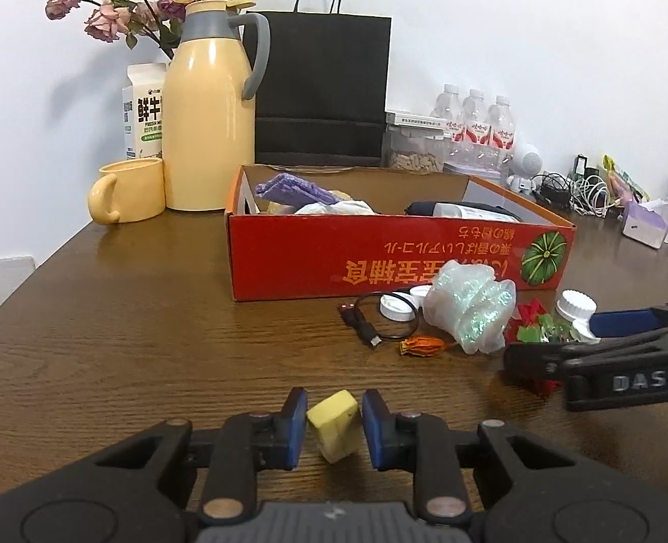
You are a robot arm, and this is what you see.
Q: At what distance from the camera does point (x=92, y=65) appear? [inches]
A: ~23.3 in.
Q: Which is nearer to the camera, would you say: point (x=130, y=132) or point (x=112, y=180)?
A: Point (x=112, y=180).
Q: What is the range offset of point (x=568, y=121) behind point (x=218, y=136)? [inches]
A: ~11.9 in.
Q: What's the camera-distance offset of point (x=542, y=197) beyond point (x=180, y=85)? [inches]
A: ~14.1 in.
